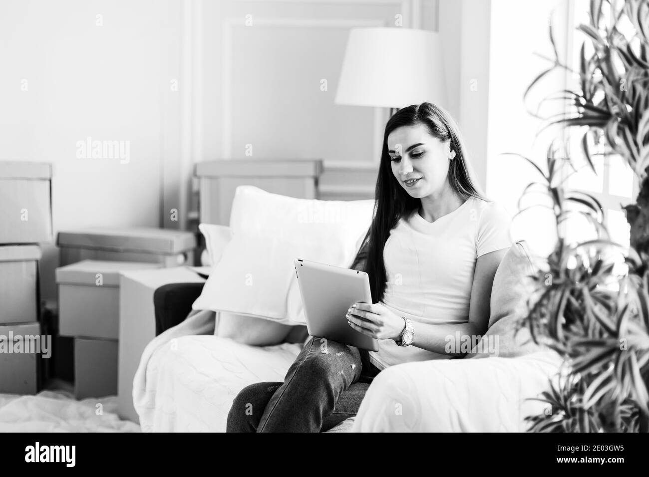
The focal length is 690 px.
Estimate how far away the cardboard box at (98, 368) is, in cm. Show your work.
Opposite edges: (95, 338), (95, 397)
Actual size: about 23.8 cm
Apparent size = 397 - 338 = 59 px
Distance = focal length * actual size / apparent size = 690 * 23.8 / 59 = 278.3 cm
